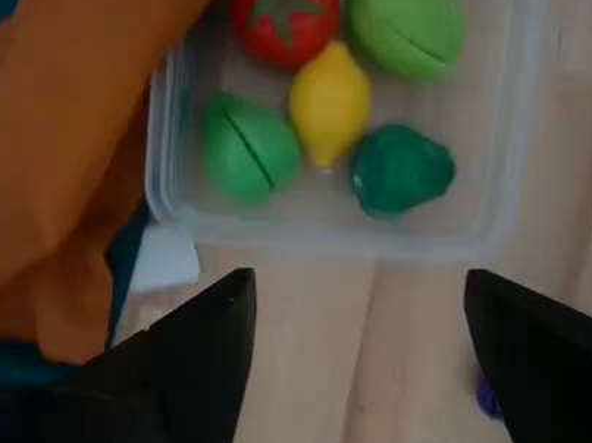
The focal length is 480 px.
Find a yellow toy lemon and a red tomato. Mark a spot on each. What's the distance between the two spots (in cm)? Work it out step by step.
Yellow toy lemon: at (331, 93), depth: about 23.4 cm
Red tomato: at (284, 3), depth: about 21.9 cm
Difference across the image: about 4.4 cm
Depth difference = 23.4 - 21.9 = 1.5 cm
Straight-line distance = sqrt(difference across the image^2 + depth difference^2) = sqrt(4.4^2 + 1.5^2) = 4.6 cm
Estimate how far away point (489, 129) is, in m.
0.293
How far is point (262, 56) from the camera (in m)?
0.235
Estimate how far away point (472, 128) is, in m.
0.291
